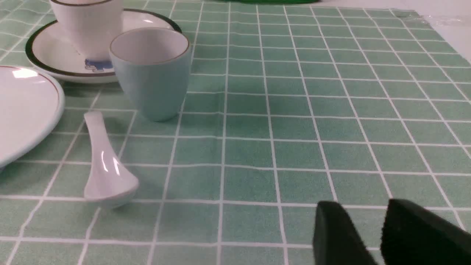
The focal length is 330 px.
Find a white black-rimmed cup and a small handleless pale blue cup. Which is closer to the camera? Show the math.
White black-rimmed cup: at (88, 25), depth ≈ 37.2 cm
Small handleless pale blue cup: at (153, 77), depth ≈ 29.9 cm
Depths: 29.9 < 37.2
Closer: small handleless pale blue cup
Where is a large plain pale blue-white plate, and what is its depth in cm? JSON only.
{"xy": [26, 106], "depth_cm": 34.2}
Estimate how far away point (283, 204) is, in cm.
27.8
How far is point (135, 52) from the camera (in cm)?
33.4
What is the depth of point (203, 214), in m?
0.267
